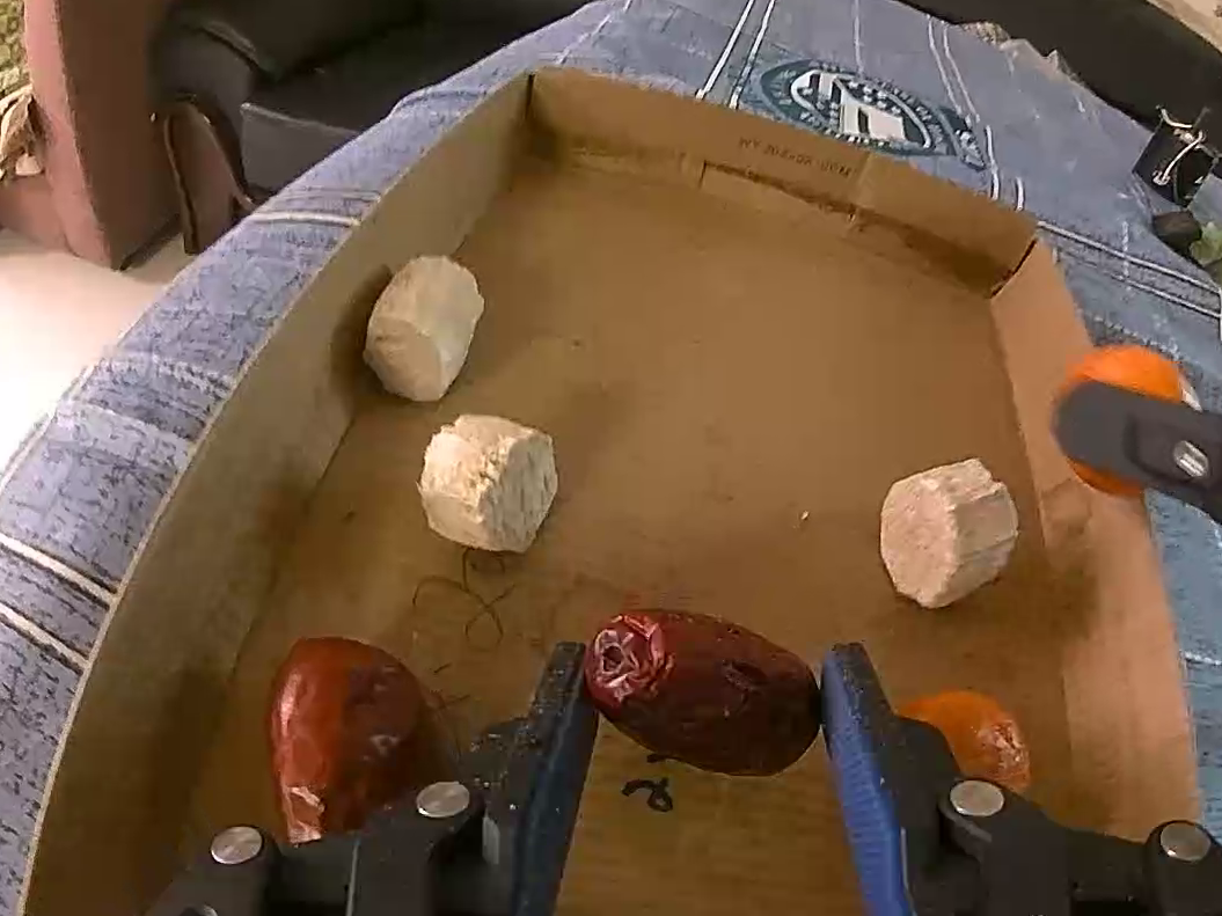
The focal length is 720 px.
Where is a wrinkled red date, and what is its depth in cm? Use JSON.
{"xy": [697, 687], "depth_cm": 10.2}
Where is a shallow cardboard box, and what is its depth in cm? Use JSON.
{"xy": [748, 321], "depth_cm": 21.0}
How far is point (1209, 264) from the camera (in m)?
0.384
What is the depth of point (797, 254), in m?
0.240
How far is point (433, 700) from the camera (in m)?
0.124
